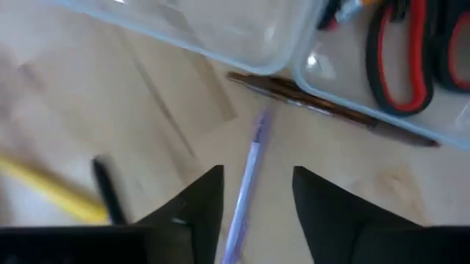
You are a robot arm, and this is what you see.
fingertip-to-brown pen @ (330, 110) displacement: right: 5.3 cm, up: 1.6 cm, forward: 6.0 cm
the dark pen @ (109, 190) left-right relation to gripper: left
the purple pen @ (246, 172) horizontal offset from tool tip: left: 0.3 cm
